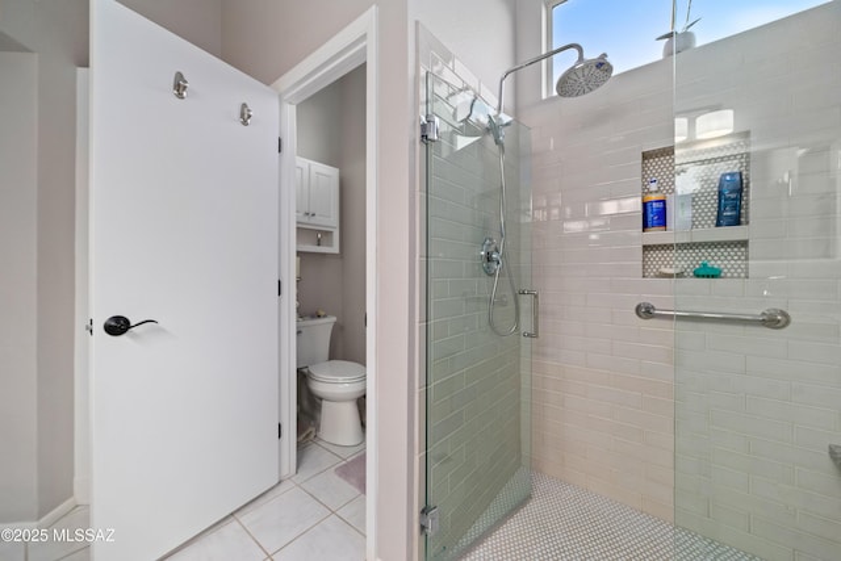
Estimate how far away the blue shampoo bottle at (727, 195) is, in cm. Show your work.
Endpoints: (731, 171), (727, 226)
True size ≈ 21.4 cm
Apparent size = √((731 − 727)² + (226 − 171)²) = 55 px
Focal length ≈ 320 px
Distance = focal length × true size ÷ apparent size = 320 × 21.4 ÷ 55 = 124.5 cm
